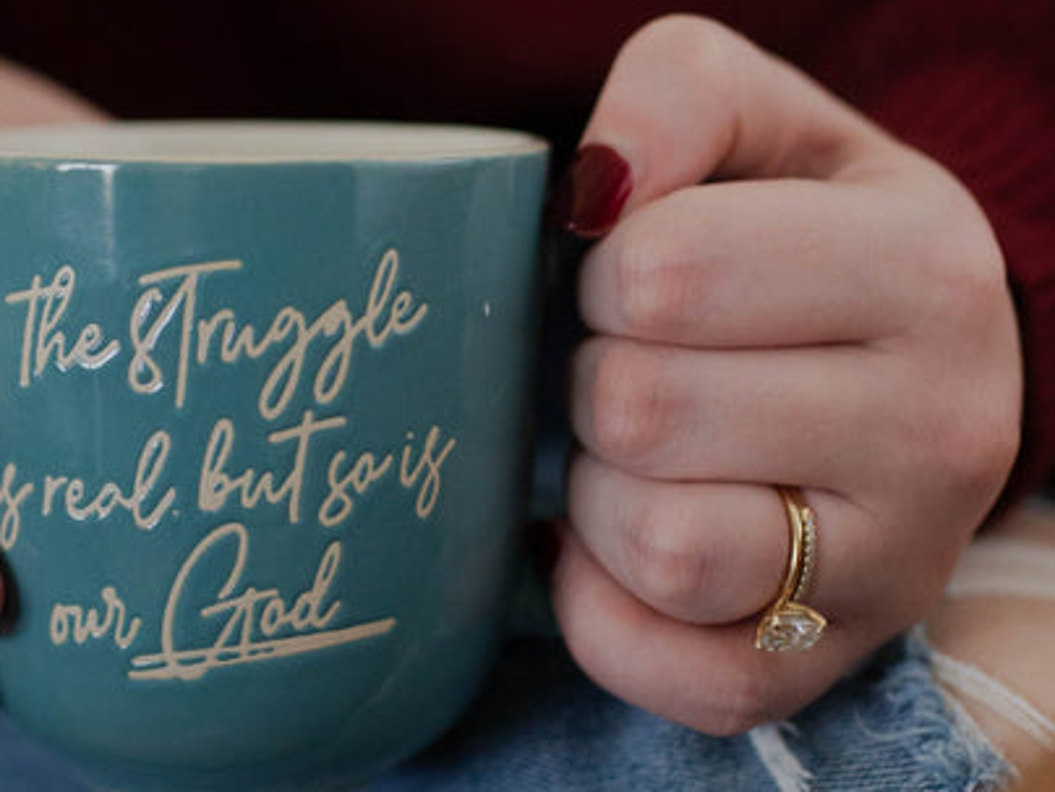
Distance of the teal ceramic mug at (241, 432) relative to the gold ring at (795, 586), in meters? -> The vector from the gold ring at (795, 586) to the teal ceramic mug at (241, 432) has a length of 0.083 m.
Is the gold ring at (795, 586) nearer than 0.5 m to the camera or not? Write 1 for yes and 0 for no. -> 1
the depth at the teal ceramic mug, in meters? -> In camera coordinates, the teal ceramic mug has a depth of 0.337 m.
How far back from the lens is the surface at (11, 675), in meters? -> The z-distance from the camera to the surface at (11, 675) is 0.368 m.
